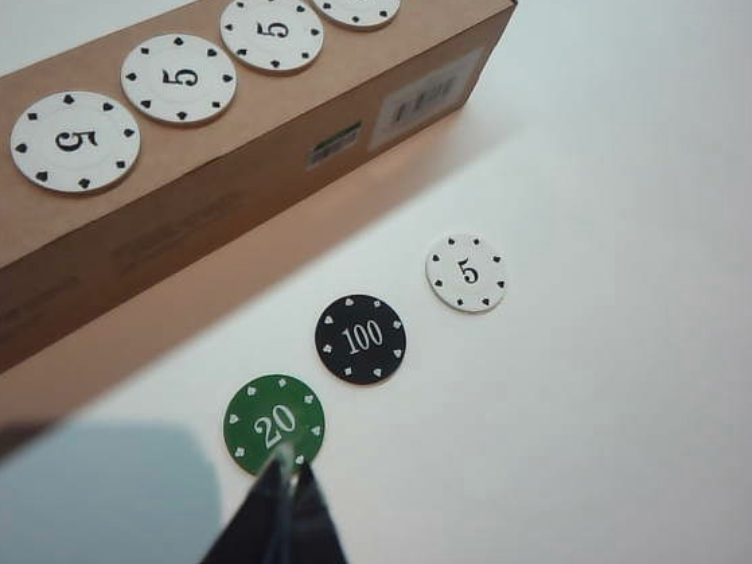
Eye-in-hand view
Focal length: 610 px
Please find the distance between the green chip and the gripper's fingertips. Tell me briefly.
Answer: I'd put it at 0.146 metres.
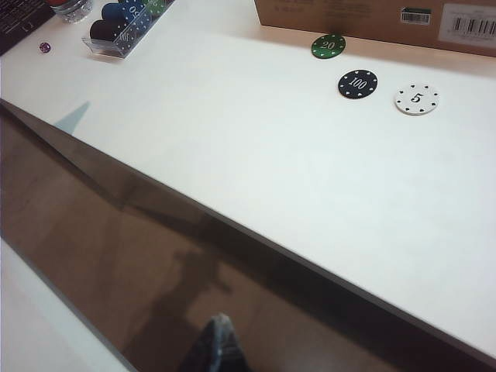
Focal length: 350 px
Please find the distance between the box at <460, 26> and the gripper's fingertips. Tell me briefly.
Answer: I'd put it at 0.362 metres.
